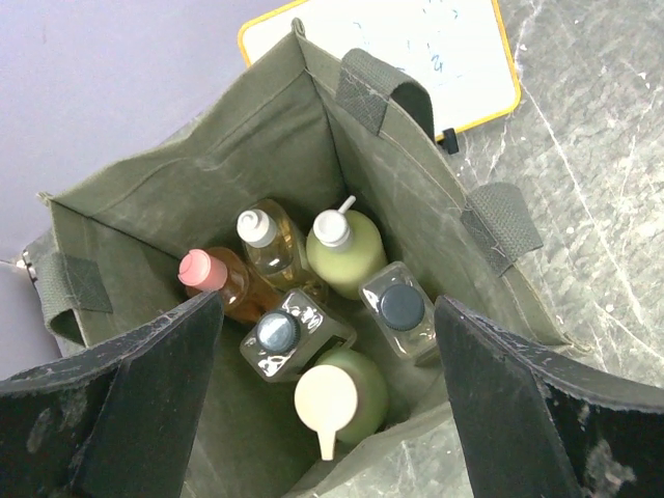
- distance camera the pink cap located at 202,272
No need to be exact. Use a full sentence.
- The depth of the pink cap located at 202,272 is 13 inches.
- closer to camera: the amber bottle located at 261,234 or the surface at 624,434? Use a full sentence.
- Looking at the amber bottle located at 261,234 and the surface at 624,434, what sits nearer the lens is the surface at 624,434.
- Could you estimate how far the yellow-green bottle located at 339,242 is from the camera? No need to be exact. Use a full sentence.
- The camera is separated from the yellow-green bottle located at 339,242 by 14 inches.
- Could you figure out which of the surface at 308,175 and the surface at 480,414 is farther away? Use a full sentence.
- In terms of distance to the camera, between the surface at 308,175 and the surface at 480,414 the larger belongs to the surface at 308,175.
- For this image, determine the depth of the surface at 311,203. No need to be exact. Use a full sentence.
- The distance between the lens and the surface at 311,203 is 18 inches.
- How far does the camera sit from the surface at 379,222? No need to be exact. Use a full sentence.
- The estimated depth of the surface at 379,222 from the camera is 17 inches.
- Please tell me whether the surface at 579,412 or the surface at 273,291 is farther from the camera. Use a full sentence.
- Between the surface at 579,412 and the surface at 273,291, the greater distance from the camera belongs to the surface at 273,291.
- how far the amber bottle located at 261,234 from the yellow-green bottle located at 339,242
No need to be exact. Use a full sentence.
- The straight-line distance between the amber bottle located at 261,234 and the yellow-green bottle located at 339,242 is 3 inches.
